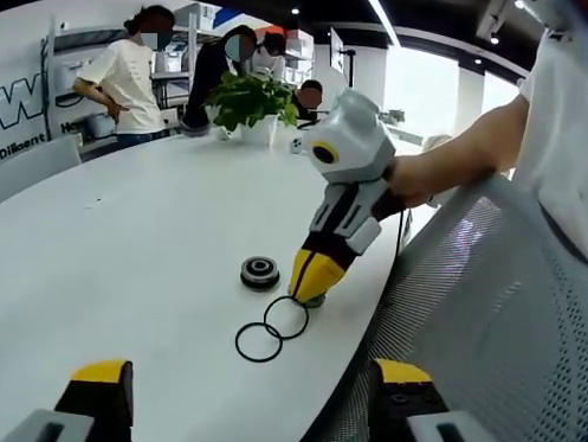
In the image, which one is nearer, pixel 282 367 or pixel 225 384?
pixel 225 384

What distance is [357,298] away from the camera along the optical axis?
27.5cm

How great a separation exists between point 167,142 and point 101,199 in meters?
0.68

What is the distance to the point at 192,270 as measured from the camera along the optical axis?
28.5cm

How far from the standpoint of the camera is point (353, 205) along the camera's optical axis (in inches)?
9.02

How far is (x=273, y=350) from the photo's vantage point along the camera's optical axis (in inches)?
8.02

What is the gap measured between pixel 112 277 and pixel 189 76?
2698 mm

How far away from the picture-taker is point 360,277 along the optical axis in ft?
1.01

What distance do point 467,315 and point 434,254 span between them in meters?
0.13

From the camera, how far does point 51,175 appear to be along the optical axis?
0.71 meters

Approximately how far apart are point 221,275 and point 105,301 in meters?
0.15

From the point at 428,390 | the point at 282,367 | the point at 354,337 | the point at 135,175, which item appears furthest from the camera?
the point at 135,175

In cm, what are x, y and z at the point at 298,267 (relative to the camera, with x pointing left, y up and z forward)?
(-0.5, -4.4, 23.6)

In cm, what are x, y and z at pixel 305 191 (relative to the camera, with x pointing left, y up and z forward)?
(-2.7, 6.5, 54.9)

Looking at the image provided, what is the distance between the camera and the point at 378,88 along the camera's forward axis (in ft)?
15.62

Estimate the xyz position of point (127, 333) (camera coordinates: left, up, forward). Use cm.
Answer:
(16.3, -10.9, 18.8)

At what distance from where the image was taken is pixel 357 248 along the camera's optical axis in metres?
0.21

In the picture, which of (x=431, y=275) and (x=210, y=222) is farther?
(x=210, y=222)

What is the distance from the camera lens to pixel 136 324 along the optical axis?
0.20 metres

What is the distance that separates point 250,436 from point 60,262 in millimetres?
368

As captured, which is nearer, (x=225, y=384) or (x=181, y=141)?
(x=225, y=384)

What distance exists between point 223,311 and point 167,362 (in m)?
0.08

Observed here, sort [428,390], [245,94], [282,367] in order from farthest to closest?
[245,94], [282,367], [428,390]
